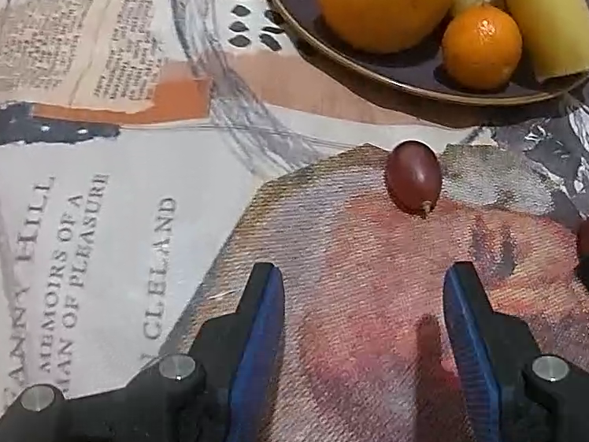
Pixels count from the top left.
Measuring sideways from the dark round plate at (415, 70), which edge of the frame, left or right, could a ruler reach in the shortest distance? right
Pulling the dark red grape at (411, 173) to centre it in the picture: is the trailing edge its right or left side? right
